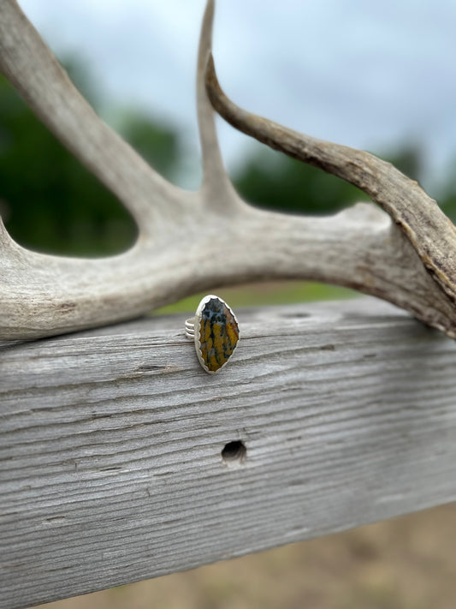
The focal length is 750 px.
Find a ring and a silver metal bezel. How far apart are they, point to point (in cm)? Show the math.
Ring: pixel (213, 333), depth ≈ 29.4 cm
Silver metal bezel: pixel (196, 331), depth ≈ 29.6 cm
Difference across the image ≈ 0.7 cm
Depth difference = 29.6 − 29.4 = 0.2 cm
Straight-line distance = √(difference across the image² + depth difference²) = √(0.7² + 0.2²) = 0.7 cm
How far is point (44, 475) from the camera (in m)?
0.289
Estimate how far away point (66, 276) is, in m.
0.328
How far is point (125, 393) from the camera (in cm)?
29.6
